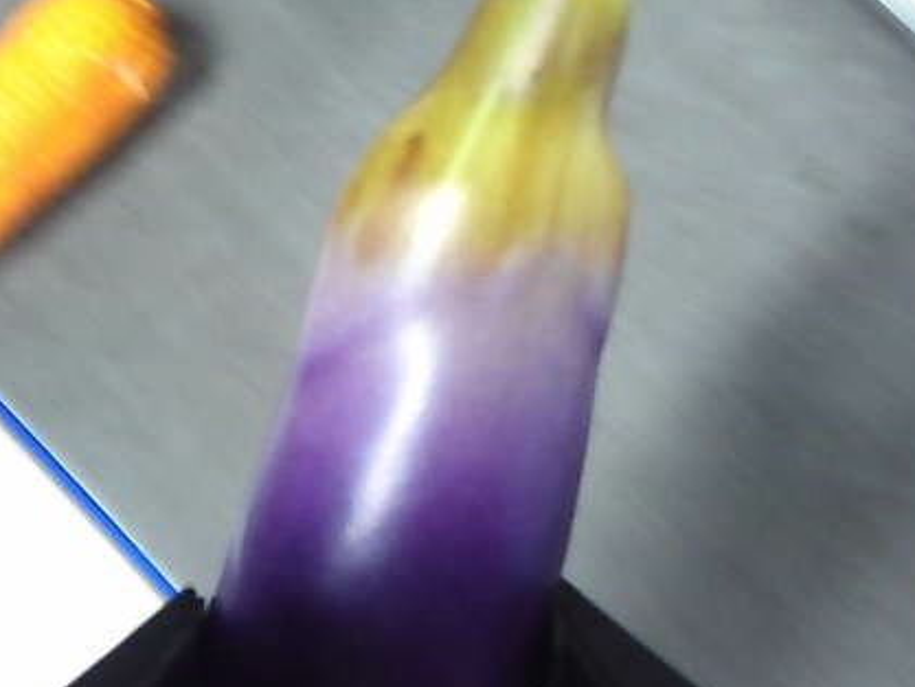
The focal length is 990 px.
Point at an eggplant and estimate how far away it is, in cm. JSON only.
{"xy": [415, 516], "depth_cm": 9.6}
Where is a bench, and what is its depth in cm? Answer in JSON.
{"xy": [788, 407], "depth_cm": 33.5}
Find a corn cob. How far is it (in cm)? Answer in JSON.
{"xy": [9, 128], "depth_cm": 32.4}
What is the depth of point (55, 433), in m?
0.348
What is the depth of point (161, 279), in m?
0.353
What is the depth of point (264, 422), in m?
0.345
